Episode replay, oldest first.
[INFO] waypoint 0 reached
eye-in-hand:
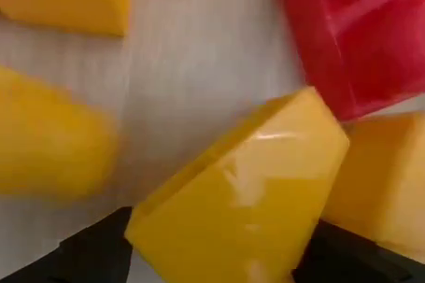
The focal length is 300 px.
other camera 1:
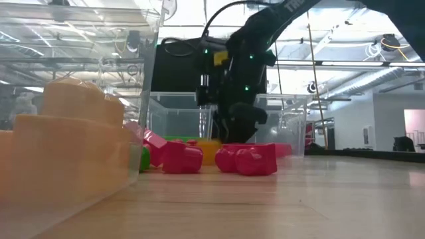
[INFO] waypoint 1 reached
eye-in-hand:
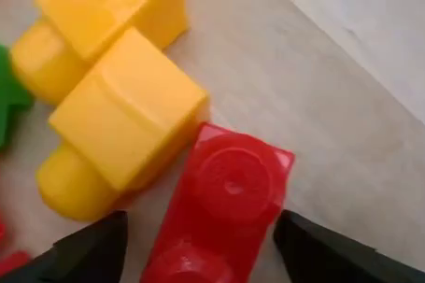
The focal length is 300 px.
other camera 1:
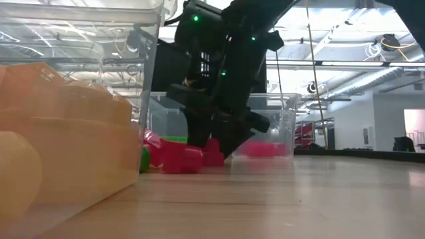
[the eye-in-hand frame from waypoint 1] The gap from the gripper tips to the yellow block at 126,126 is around 5 centimeters.
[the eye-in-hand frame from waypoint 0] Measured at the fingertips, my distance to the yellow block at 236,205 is 4 centimeters.
